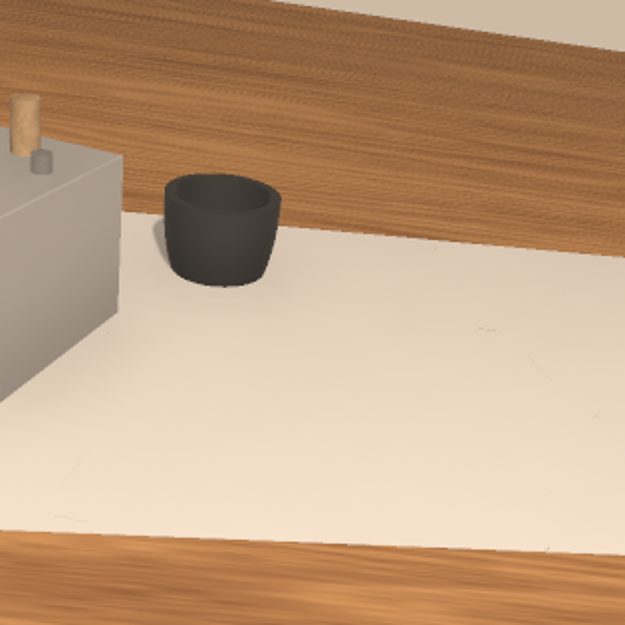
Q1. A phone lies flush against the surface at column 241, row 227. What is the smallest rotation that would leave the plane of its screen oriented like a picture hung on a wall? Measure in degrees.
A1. 1

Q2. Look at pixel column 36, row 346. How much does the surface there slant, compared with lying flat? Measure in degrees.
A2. 90

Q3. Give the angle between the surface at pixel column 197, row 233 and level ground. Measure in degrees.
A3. 87

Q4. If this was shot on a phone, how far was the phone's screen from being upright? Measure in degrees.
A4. 27

